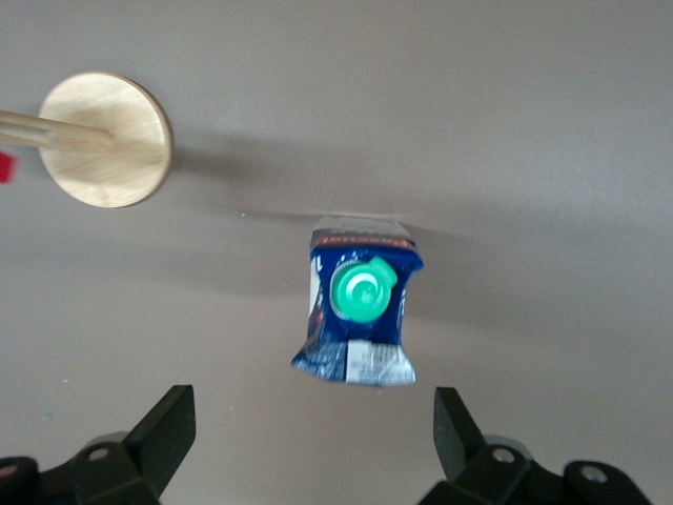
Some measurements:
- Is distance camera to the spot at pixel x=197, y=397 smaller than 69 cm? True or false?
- true
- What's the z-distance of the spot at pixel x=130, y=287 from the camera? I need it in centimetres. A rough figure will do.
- about 42 cm
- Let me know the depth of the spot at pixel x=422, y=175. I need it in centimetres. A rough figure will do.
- about 39 cm
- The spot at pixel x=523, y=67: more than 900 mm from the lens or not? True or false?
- false
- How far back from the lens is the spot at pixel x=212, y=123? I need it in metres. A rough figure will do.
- about 0.39 m
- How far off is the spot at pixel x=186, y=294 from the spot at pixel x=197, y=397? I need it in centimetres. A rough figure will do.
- about 12 cm
